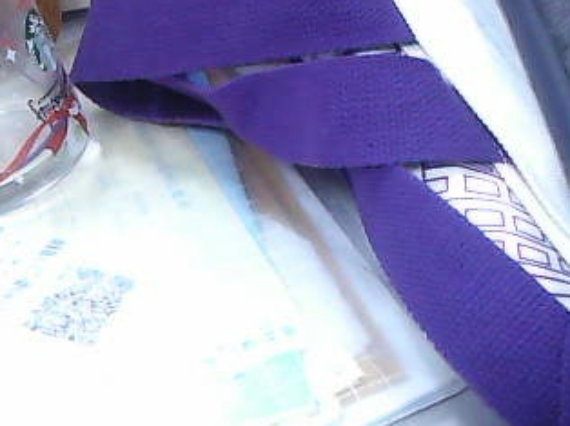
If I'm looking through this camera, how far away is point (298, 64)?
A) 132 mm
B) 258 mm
B) 258 mm

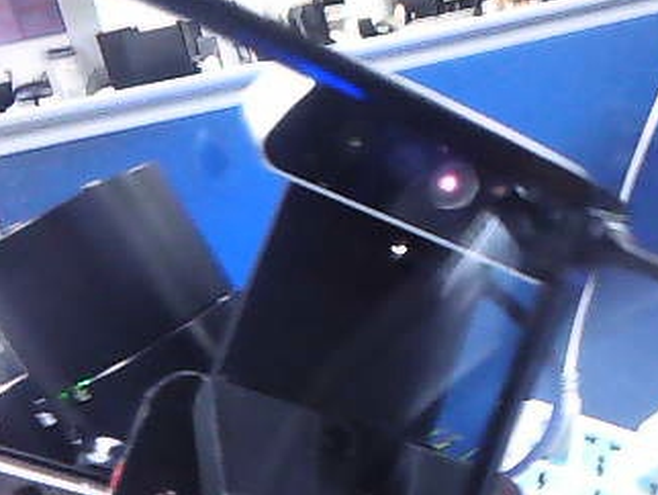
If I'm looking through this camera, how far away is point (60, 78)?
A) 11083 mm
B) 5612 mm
B) 5612 mm

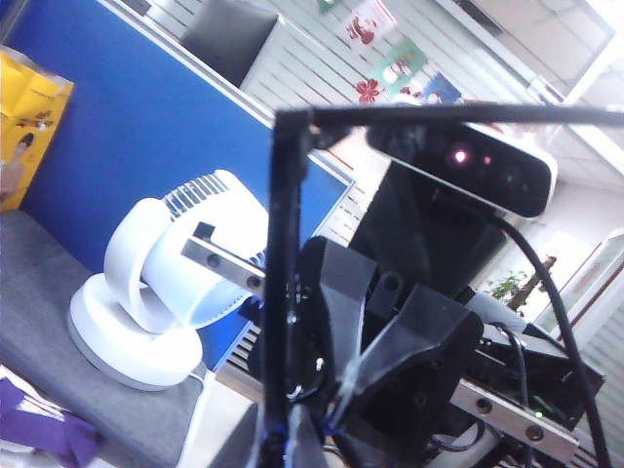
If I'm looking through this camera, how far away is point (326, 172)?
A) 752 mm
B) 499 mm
A) 752 mm

